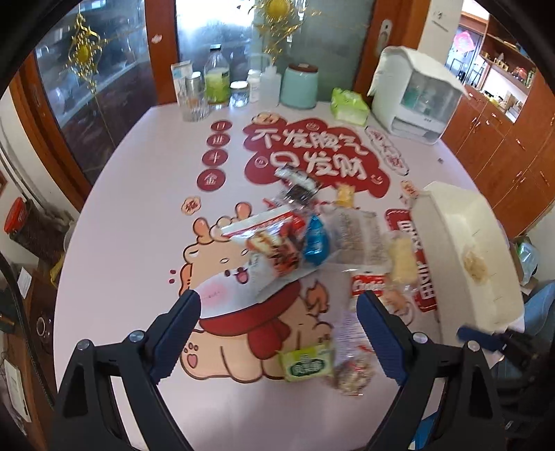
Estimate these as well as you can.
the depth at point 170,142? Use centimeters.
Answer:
44 centimeters
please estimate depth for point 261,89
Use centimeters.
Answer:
51 centimeters
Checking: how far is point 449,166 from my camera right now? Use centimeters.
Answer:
52 centimeters
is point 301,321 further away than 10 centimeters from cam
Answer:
yes
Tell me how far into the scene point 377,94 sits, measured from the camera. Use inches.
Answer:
21 inches
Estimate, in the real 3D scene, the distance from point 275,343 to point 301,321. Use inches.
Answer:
2 inches
